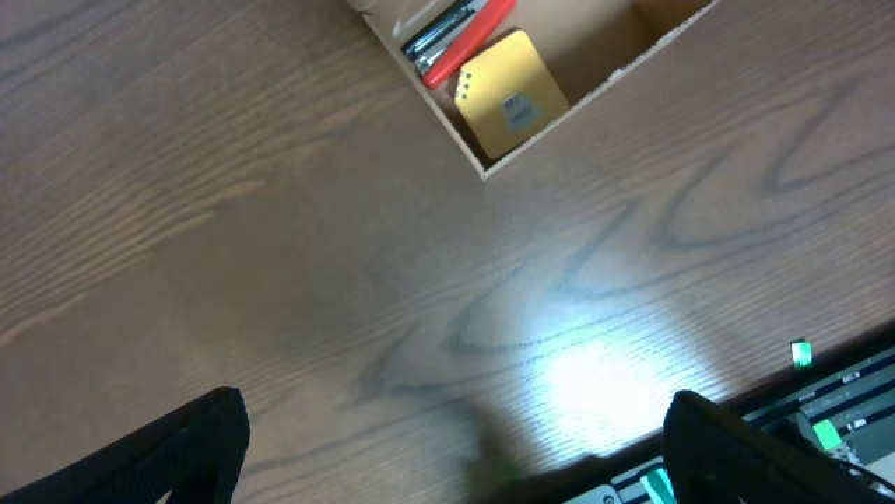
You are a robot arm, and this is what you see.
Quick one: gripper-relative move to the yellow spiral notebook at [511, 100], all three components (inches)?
2.0 in right, 0.8 in up and 12.9 in forward.

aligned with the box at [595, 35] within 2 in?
No.

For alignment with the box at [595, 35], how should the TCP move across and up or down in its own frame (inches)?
You'd move 4.8 in right and 2.7 in up.

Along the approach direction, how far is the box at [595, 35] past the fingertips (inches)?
13.8 in more.

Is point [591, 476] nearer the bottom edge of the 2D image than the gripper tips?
Yes.

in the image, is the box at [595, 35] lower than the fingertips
No.

